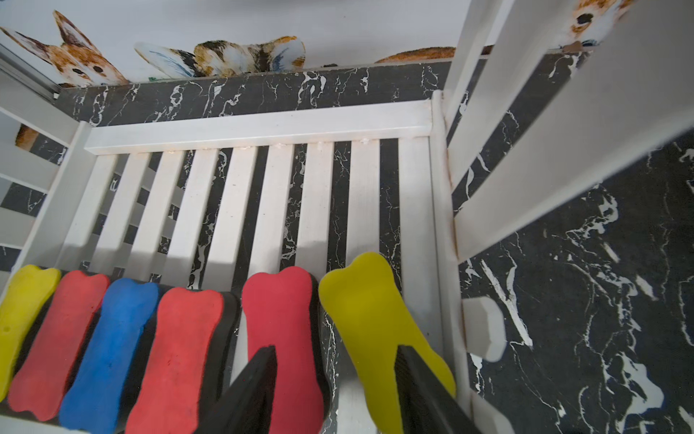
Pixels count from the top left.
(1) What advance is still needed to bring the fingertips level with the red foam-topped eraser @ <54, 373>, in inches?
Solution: It's 0.8 in.
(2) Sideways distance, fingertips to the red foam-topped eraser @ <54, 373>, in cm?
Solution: Should be 15.7 cm to the left.
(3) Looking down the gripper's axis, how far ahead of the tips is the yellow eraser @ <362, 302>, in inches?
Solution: About 1.1 in.
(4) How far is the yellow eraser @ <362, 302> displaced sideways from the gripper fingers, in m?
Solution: Probably 0.012 m to the right.
